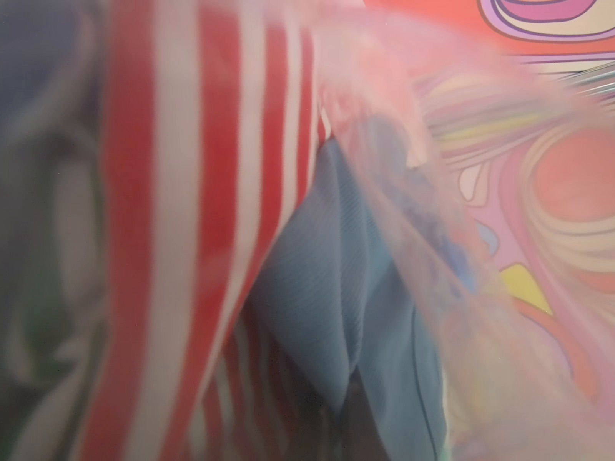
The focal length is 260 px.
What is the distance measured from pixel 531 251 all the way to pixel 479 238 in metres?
0.089

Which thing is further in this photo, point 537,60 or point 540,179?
point 540,179

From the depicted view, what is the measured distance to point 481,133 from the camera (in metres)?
0.479

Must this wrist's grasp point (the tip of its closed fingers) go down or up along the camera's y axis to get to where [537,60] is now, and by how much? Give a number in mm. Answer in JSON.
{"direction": "up", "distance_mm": 307}

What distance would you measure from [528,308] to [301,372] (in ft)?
1.778

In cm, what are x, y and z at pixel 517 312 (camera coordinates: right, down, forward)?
(39.0, 14.1, 44.4)

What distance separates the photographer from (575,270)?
400 mm

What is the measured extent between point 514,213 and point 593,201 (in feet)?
0.367

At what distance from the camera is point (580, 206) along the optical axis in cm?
40.4

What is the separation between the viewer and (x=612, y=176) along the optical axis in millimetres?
383

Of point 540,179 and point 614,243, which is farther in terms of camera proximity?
point 540,179

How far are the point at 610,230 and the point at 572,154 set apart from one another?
0.135 meters

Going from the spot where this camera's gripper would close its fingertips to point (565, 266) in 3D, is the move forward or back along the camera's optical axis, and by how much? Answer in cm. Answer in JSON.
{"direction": "forward", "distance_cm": 31.4}

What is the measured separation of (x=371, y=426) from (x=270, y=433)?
0.048m

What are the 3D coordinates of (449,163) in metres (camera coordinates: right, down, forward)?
(0.297, -0.131, 0.512)

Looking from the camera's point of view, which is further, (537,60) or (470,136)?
(470,136)

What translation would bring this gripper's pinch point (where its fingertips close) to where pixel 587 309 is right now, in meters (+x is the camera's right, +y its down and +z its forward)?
(0.456, 0.074, 0.291)

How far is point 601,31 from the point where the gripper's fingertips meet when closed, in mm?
570

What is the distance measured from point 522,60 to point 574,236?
11.56 inches

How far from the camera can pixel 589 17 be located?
0.310 meters

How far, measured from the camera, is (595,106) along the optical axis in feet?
1.324

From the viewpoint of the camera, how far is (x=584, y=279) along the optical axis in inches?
15.44

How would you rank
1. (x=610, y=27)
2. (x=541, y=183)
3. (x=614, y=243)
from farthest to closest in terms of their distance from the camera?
1. (x=541, y=183)
2. (x=614, y=243)
3. (x=610, y=27)

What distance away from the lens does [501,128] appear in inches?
18.39

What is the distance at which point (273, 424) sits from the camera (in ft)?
0.310

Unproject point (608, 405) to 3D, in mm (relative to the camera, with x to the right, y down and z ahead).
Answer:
(468, 255, 361)

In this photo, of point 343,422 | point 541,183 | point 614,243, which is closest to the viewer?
point 343,422
